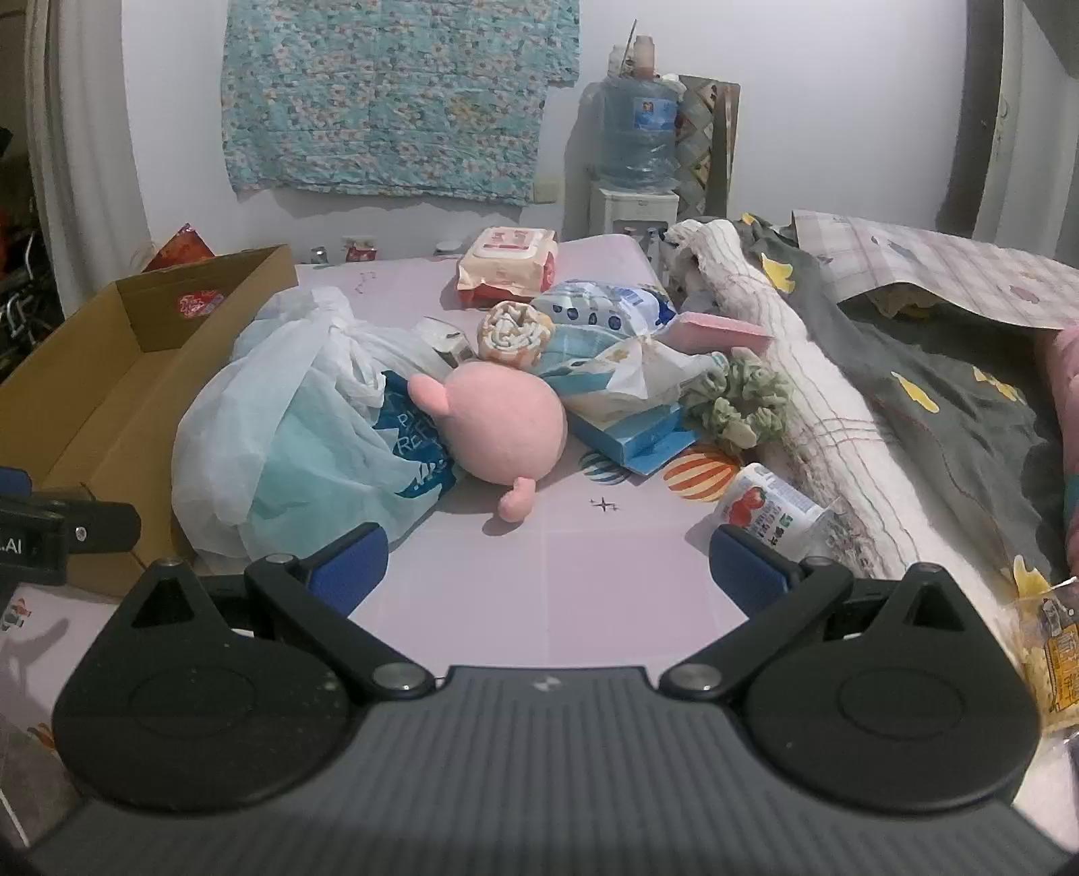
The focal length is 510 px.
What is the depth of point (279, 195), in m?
1.58
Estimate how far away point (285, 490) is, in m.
0.23
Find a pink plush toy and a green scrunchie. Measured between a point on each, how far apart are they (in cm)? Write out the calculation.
Pink plush toy: at (506, 425), depth ≈ 30.0 cm
Green scrunchie: at (742, 401), depth ≈ 36.5 cm
Difference across the image ≈ 17.3 cm
Depth difference = 36.5 - 30.0 = 6.5 cm
Straight-line distance = √(difference across the image² + depth difference²) = √(17.3² + 6.5²) = 18.5 cm
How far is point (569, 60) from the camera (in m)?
1.44
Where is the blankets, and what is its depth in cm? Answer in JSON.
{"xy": [877, 405], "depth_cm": 35.4}
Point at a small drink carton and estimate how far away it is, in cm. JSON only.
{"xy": [769, 513], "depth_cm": 28.2}
